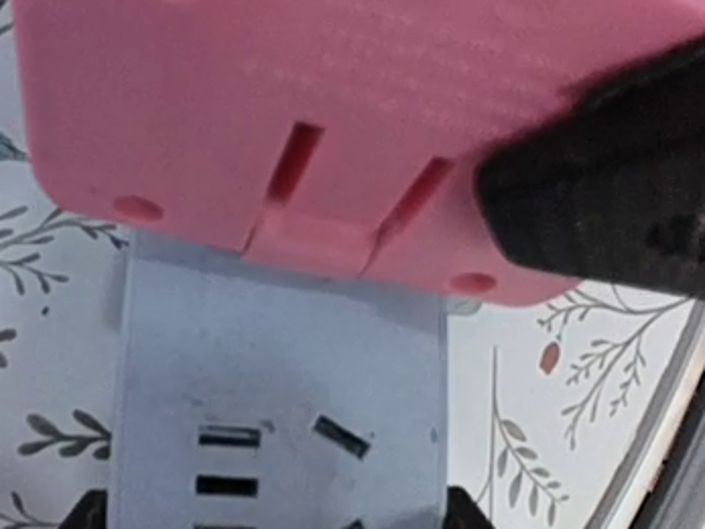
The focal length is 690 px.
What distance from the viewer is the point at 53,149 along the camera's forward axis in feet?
0.203

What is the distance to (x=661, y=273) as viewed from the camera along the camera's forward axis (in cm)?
6.0

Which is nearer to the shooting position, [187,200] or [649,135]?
[649,135]

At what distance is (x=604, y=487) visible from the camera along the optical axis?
17.3 cm

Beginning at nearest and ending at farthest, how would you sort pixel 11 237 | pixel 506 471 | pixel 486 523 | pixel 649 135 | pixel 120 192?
pixel 649 135
pixel 120 192
pixel 486 523
pixel 11 237
pixel 506 471

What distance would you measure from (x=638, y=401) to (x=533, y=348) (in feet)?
0.135

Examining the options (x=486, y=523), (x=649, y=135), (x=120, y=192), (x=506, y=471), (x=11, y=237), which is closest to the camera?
(x=649, y=135)

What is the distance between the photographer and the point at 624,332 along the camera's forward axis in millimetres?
185

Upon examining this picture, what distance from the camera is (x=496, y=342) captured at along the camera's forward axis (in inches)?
6.57

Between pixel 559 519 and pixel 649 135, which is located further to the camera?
pixel 559 519

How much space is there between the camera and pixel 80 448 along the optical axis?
4.91 inches

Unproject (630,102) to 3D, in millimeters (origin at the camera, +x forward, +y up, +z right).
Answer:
(48, 11, 21)

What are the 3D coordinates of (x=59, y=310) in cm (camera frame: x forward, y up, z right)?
(12.8, -1.0, -5.7)

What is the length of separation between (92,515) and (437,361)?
0.051 m

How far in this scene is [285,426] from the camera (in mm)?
85

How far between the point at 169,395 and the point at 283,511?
20 mm

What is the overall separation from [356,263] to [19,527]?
0.091m

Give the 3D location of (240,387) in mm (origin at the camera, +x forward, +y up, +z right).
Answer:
(84, -15, -14)

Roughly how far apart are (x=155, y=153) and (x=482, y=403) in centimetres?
12.0

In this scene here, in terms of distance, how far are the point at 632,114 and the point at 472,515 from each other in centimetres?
6.3

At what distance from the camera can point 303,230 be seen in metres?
0.073

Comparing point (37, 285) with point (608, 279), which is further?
point (37, 285)

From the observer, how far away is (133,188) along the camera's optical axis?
6.8 centimetres
